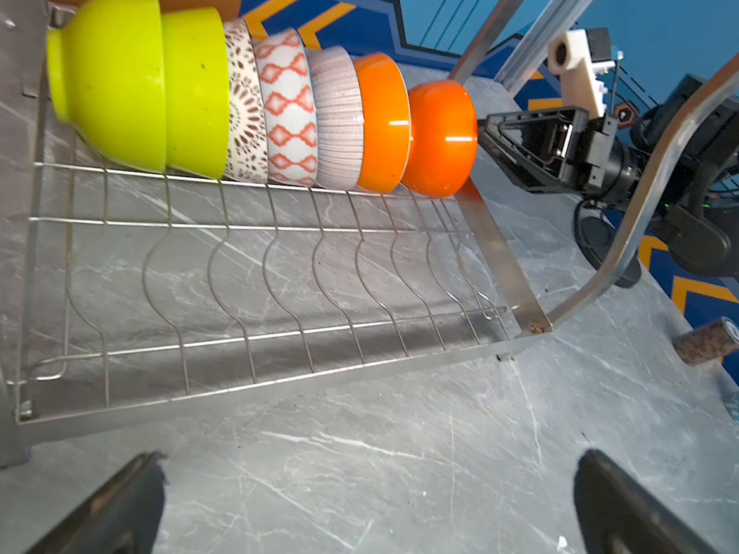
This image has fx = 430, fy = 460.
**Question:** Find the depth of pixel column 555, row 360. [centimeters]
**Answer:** 46.6

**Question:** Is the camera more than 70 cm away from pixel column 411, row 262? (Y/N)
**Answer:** N

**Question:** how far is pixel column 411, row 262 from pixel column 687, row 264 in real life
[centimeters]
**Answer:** 24.8

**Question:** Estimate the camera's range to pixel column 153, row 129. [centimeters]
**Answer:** 25.6

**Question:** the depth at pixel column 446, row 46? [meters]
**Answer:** 0.733

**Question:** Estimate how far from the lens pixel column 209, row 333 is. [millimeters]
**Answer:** 306

